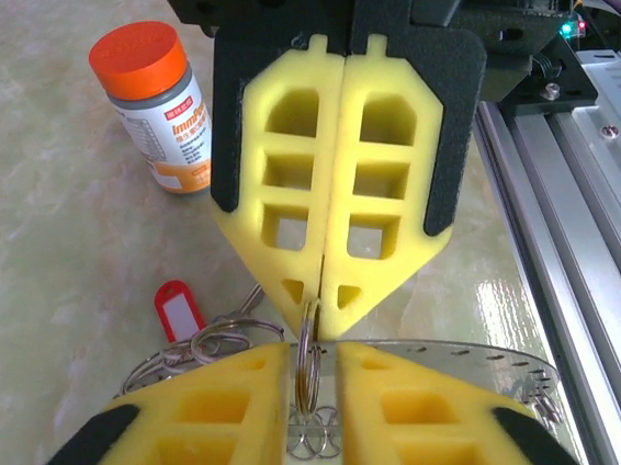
Q: If I flick the orange-capped bottle at (154, 103) sideways toward whichever left-or-right border of the image is closest, does it go right or left?
A: right B: left
A: B
Q: Which way should the gripper move sideways to back away from the red-tagged key at (176, 309), left or right, from the camera's view?
A: left B: right
A: B
Q: If detections are sorted by top-left-origin y in descending order, which comes first, the orange-capped bottle at (154, 103) or the red-tagged key at (176, 309)?
A: the orange-capped bottle B: the red-tagged key
A: B
Q: Would rotating the camera to the left push the red-tagged key at (176, 309) further from the centre of view?
A: yes B: no
A: B
